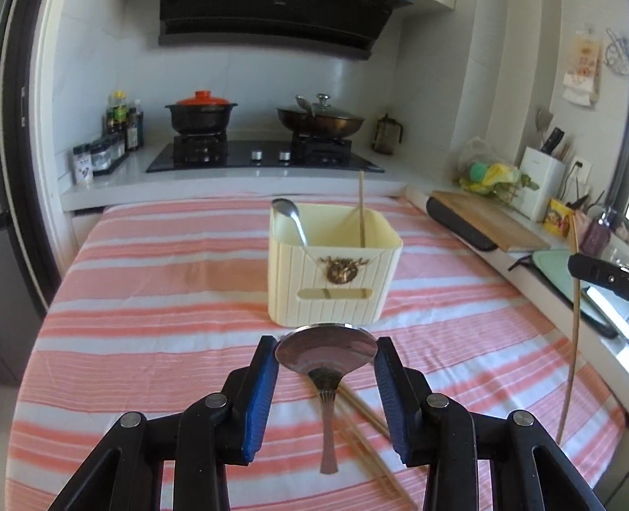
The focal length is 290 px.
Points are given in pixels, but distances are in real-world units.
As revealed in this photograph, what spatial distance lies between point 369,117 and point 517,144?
0.721 meters

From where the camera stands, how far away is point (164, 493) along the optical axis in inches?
6.74

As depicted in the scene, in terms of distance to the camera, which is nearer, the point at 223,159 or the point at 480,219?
the point at 480,219

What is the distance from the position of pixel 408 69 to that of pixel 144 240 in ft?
4.188

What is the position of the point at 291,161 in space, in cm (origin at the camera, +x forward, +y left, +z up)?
(90.1, 7.4, 29.7)

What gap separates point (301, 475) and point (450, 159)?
3.595 feet

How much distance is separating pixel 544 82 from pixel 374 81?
0.790 meters

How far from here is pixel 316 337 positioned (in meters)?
0.111

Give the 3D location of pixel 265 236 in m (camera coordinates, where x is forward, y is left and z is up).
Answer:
(0.585, 0.098, 0.039)

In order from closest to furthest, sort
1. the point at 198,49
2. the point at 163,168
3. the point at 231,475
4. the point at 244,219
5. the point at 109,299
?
the point at 231,475, the point at 109,299, the point at 244,219, the point at 163,168, the point at 198,49

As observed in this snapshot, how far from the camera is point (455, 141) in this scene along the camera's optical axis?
95.3 centimetres

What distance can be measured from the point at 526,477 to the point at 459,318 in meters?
0.443

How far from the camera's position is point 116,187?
0.616m

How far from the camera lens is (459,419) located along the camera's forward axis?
0.065 meters

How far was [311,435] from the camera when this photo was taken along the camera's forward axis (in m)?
0.255

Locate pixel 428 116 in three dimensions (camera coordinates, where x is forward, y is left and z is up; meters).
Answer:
(1.045, -0.460, 0.574)

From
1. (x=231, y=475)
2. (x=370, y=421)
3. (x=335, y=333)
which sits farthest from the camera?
(x=370, y=421)

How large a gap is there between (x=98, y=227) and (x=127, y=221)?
7.4 cm

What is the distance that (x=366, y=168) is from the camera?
0.944 meters

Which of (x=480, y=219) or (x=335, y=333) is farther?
(x=480, y=219)

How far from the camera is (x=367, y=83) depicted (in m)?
1.218

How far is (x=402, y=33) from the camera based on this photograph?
1093mm

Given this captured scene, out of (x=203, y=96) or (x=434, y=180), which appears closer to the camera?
(x=203, y=96)
